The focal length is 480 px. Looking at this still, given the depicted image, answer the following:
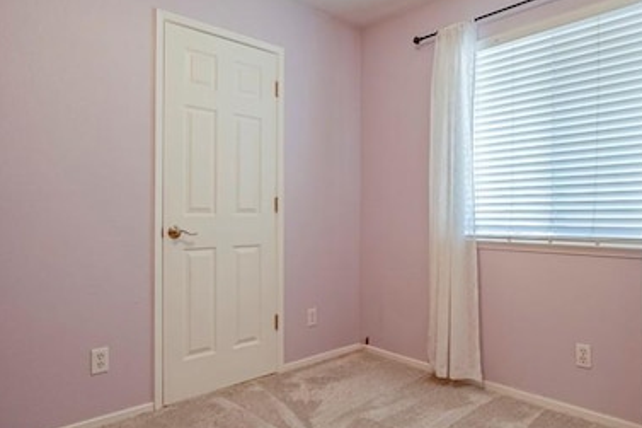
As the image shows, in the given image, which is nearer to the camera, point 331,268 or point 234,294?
point 234,294

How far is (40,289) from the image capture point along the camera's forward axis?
2.33 meters

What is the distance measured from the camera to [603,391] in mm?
2358

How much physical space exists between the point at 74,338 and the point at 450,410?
1.96 meters

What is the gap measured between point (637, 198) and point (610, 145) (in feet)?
0.97

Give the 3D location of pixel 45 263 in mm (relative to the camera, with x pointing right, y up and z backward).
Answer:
(-1281, -230, -2344)

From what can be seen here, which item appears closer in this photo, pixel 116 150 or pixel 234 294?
pixel 116 150

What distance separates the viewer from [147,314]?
267 cm

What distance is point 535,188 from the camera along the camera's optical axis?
266 cm

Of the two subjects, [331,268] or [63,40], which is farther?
[331,268]

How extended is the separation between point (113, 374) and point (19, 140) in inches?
48.2

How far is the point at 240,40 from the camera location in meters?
3.02

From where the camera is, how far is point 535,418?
2437 millimetres

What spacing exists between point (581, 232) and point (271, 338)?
6.53 feet

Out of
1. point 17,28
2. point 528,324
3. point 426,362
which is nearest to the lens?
point 17,28

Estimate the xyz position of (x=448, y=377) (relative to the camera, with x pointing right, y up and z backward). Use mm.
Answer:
(811, -1028, -2986)

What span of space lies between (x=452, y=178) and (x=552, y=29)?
3.25ft

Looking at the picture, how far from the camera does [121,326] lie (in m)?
2.58

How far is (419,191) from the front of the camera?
10.8ft

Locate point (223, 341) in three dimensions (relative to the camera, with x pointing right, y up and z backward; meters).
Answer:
(-0.58, -0.77, -2.97)

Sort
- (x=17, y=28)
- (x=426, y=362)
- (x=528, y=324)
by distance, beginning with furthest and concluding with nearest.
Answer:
(x=426, y=362), (x=528, y=324), (x=17, y=28)

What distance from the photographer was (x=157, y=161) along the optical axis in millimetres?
2684

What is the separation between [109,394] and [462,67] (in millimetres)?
2687
